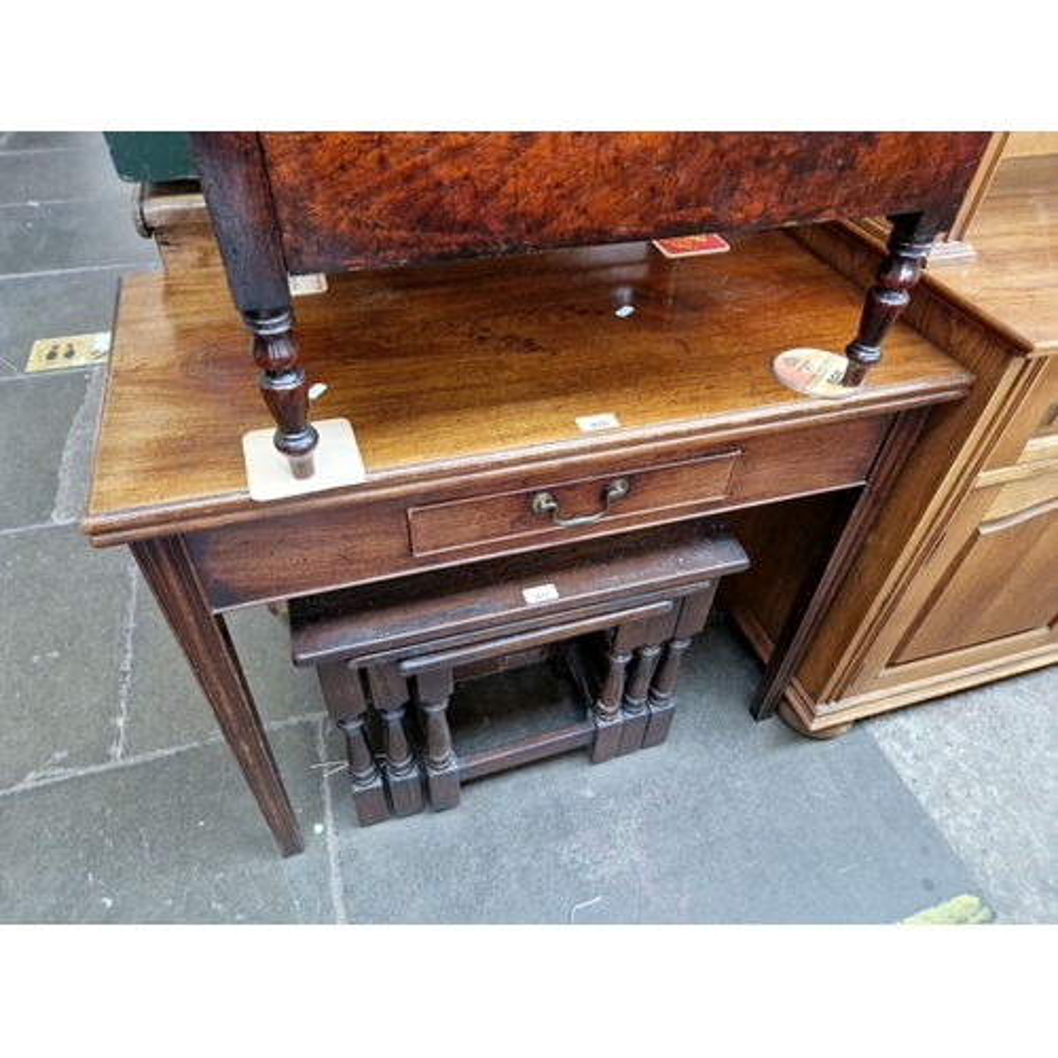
- I'd like to know which is nearer the camera: the turned table leg at pixel x=257, y=280 or the turned spindle leg at pixel x=887, y=297.
- the turned table leg
- Roughly how long would you say the turned spindle leg at pixel x=887, y=297 is? Roughly is fine.
- about 18 cm
- which is larger the wooden side table at pixel x=489, y=428 or the table drawer
- the wooden side table
- In this image, is the turned table leg at pixel x=257, y=280 narrower than 1.9 cm?
- no
